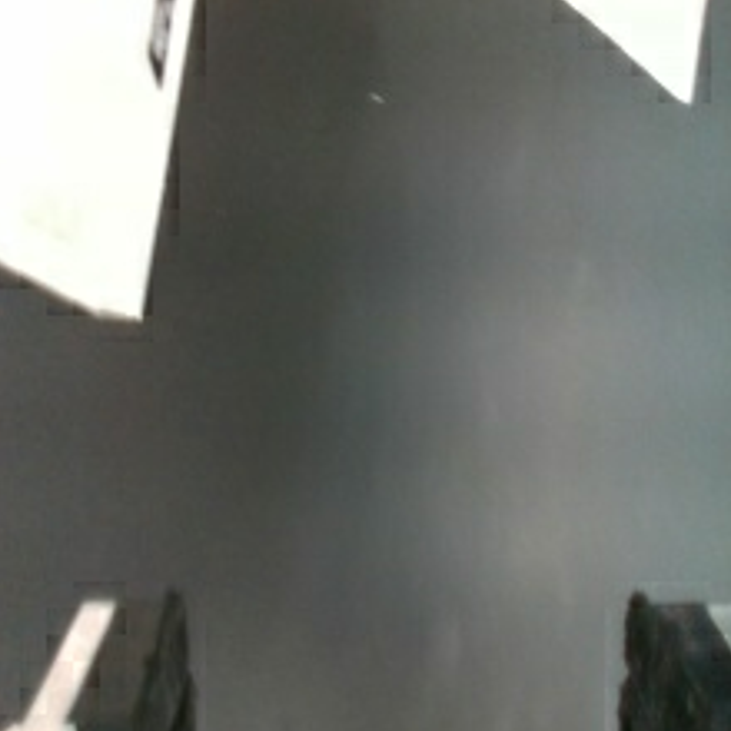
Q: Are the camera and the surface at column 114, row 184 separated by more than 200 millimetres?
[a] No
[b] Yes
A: a
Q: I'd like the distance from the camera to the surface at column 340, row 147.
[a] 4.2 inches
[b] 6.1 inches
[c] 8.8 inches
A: b
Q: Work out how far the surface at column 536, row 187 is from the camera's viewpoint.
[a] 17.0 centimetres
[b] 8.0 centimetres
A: a
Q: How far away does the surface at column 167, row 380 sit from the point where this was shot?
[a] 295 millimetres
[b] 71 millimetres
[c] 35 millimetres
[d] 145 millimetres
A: d
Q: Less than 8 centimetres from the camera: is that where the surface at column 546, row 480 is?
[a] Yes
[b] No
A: b
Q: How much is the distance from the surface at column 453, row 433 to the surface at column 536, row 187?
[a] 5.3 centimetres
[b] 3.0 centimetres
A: a
